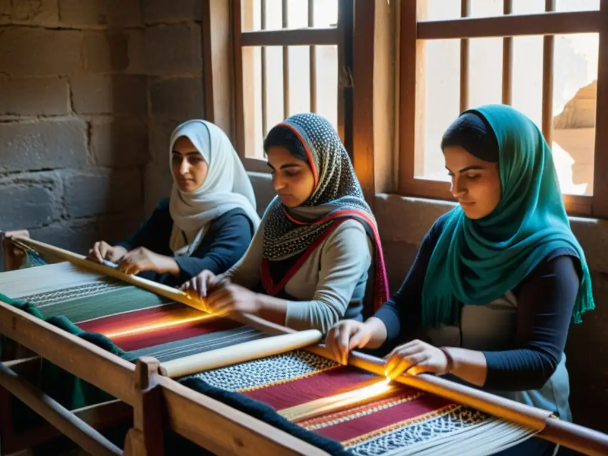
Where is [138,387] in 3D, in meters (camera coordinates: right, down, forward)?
(-0.33, 0.31, 1.53)

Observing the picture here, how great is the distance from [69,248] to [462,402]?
2914 mm

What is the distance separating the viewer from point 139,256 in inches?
105

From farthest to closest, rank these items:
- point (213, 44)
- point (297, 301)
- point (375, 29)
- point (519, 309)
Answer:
point (213, 44) > point (375, 29) > point (297, 301) > point (519, 309)

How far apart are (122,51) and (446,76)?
1851 millimetres

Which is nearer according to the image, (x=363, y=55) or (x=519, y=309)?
(x=519, y=309)

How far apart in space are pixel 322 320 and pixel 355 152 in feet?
3.17

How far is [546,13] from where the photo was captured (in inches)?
96.6

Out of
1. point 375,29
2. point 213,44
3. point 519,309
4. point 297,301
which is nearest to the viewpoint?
point 519,309

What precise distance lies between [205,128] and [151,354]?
4.97 ft

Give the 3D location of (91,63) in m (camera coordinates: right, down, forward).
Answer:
(-1.07, -0.83, 3.95)

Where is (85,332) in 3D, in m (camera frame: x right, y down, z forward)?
(-0.53, 0.25, 1.88)

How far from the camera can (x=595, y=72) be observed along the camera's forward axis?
2.43 metres

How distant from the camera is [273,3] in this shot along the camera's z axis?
3.62m

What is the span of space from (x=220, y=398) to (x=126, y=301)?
925 millimetres

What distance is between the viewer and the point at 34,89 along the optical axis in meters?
3.78

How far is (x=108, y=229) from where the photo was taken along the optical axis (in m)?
4.14

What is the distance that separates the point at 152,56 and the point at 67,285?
1856mm

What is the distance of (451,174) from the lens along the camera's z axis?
2.00m

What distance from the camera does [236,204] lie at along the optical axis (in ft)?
10.2

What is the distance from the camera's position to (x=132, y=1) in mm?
4016

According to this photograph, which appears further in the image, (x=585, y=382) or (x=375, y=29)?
(x=375, y=29)
